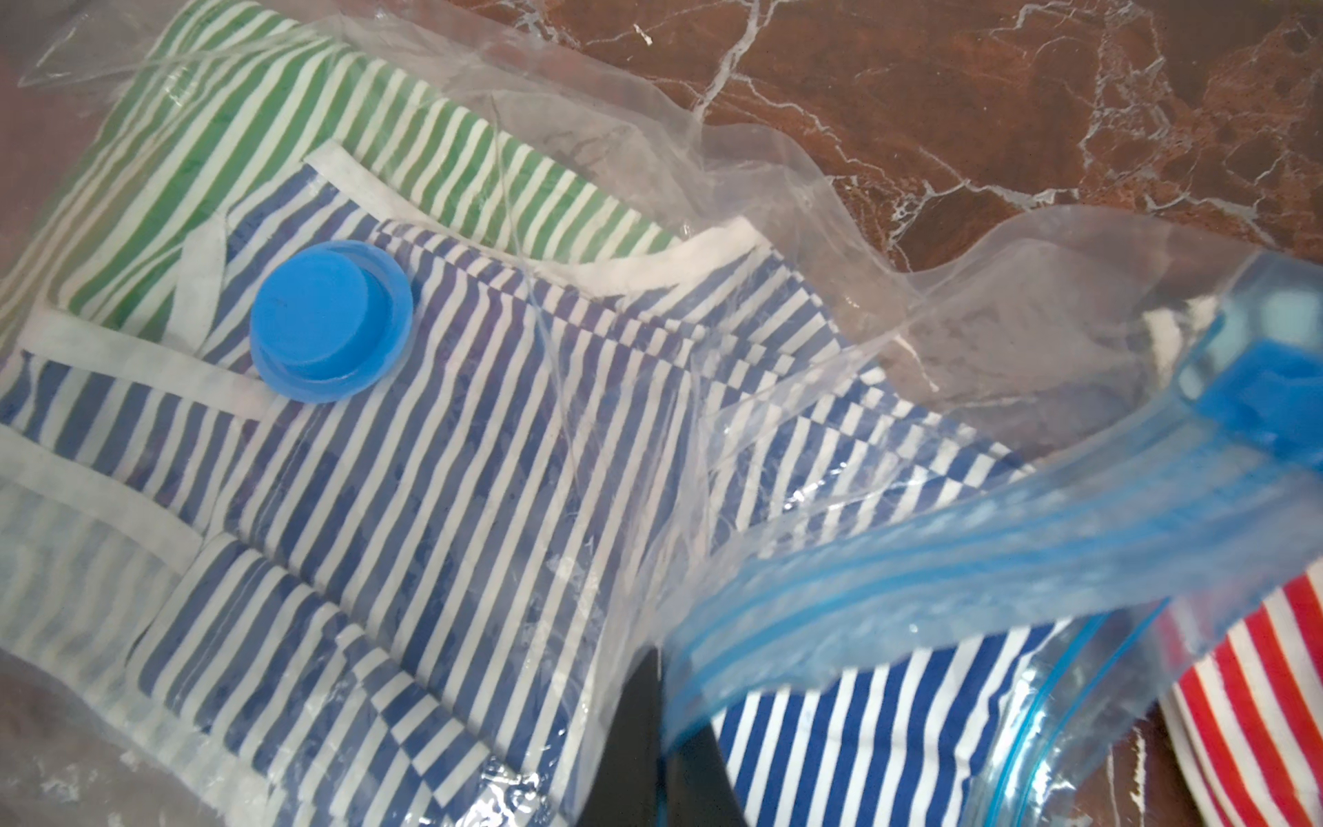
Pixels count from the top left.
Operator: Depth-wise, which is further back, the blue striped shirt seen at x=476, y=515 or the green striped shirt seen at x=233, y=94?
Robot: the green striped shirt
